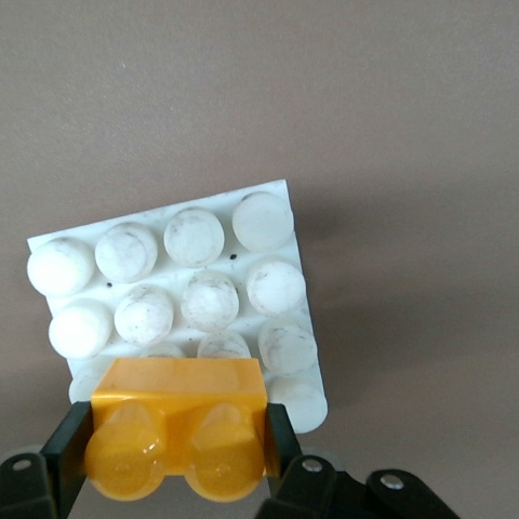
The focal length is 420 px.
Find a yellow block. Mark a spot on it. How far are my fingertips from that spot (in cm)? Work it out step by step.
Where the fingertips would meet: at (179, 422), depth ≈ 16.4 cm
Yellow block: at (174, 416), depth ≈ 14.4 cm
Ahead = object depth − fingertip depth = 14.4 − 16.4 = -2.0 cm
Right of the fingertips ≈ 0.0 cm
Down from the fingertips ≈ -1.0 cm
Straight-line distance = √(ahead² + right² + down²) = √((-2.0)² + 0.0² + (-1.0)²) = 2.2 cm
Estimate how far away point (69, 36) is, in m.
0.191
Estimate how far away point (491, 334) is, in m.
0.227
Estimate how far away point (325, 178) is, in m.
0.207
